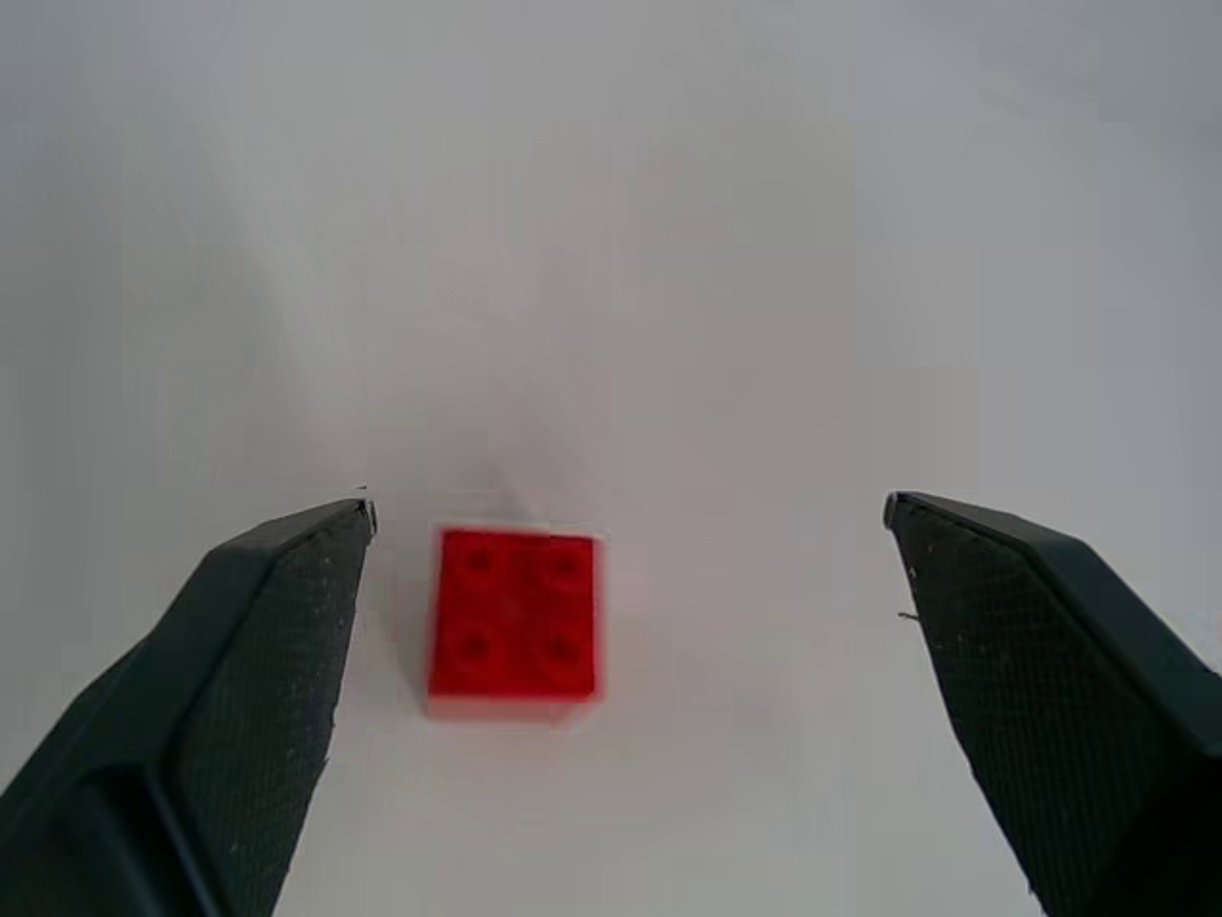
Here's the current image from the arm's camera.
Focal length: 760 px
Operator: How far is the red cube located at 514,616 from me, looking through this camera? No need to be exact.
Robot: About 14 cm
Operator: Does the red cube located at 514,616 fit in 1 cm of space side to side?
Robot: No
